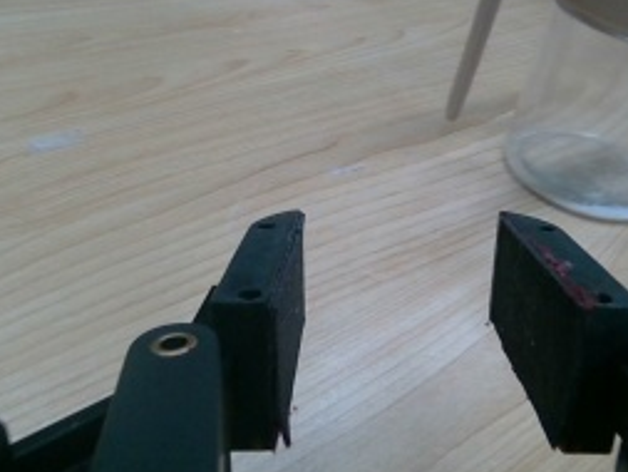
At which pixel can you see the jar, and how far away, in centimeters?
(626, 88), 18.6 centimeters

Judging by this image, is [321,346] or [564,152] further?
[564,152]

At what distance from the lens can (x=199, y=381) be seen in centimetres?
6.4

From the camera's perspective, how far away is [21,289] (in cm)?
17.7

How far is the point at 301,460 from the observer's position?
14.0 cm

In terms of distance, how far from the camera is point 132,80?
0.281 m

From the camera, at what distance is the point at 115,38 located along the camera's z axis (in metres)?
0.317

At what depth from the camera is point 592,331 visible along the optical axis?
0.227 feet

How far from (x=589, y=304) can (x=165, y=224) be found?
163mm

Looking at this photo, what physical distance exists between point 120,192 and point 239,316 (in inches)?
6.20

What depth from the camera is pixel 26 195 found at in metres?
0.211

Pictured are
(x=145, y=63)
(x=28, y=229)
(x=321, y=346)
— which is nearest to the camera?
(x=321, y=346)

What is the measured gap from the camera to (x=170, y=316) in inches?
6.79

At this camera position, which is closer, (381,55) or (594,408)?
(594,408)

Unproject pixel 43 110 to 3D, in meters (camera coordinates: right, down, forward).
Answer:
(-0.124, -0.058, 0.255)

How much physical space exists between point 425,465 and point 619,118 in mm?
145

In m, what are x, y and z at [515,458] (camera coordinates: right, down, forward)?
(0.054, 0.060, 0.143)
